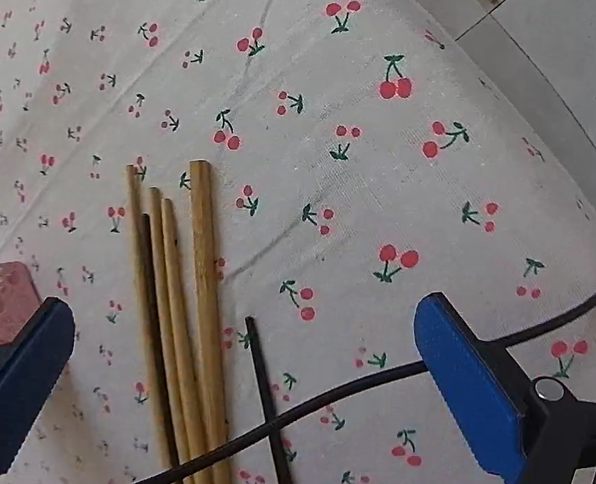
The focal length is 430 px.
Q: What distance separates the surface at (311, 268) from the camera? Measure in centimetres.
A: That's 16.7 cm.
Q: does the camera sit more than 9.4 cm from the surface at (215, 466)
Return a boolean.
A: True
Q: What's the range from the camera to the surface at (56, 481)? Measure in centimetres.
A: About 27.0 cm from the camera.
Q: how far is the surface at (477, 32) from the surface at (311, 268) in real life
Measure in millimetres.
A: Straight line: 331 mm.
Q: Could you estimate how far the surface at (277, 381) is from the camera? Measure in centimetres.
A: 17.7 cm from the camera.
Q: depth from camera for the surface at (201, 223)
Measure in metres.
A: Roughly 0.181 m from the viewpoint.
